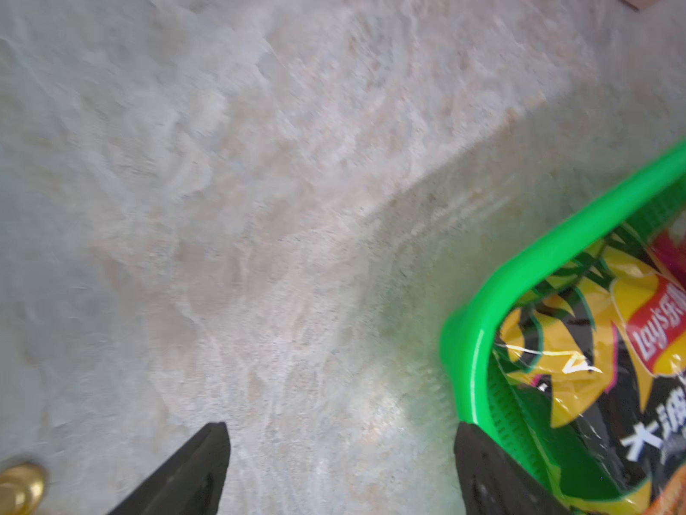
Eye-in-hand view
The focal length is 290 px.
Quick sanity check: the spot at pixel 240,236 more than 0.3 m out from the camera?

No.

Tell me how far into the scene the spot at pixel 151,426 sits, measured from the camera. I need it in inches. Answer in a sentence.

The depth of the spot at pixel 151,426 is 8 in.

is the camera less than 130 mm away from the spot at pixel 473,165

No.

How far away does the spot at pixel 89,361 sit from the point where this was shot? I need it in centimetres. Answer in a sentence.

From the viewpoint of this photo, the spot at pixel 89,361 is 19 cm away.

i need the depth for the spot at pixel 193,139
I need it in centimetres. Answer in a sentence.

Measured from the camera, the spot at pixel 193,139 is 21 cm away.

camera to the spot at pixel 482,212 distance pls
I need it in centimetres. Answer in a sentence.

Looking through the camera, the spot at pixel 482,212 is about 24 cm away.

